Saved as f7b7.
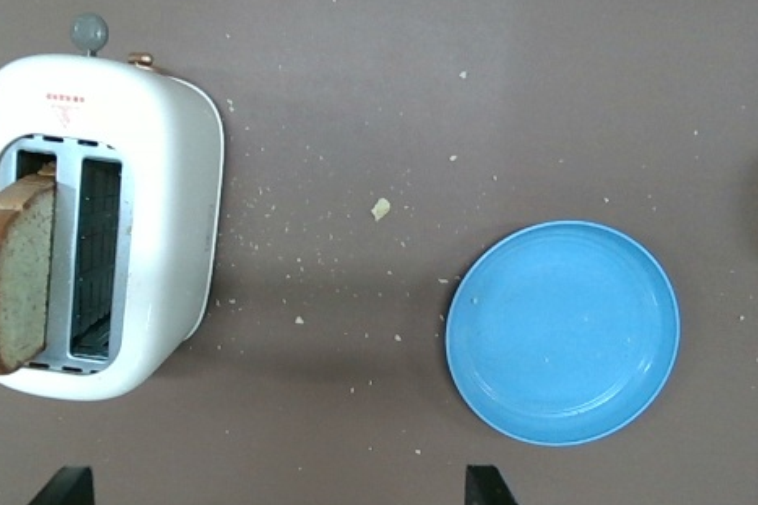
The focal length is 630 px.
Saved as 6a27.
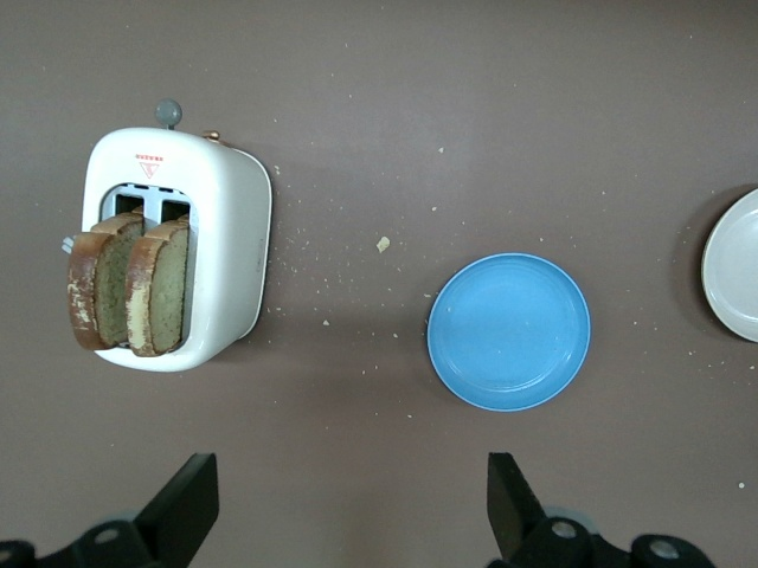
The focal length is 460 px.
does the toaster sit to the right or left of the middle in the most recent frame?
left
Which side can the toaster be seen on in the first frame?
left
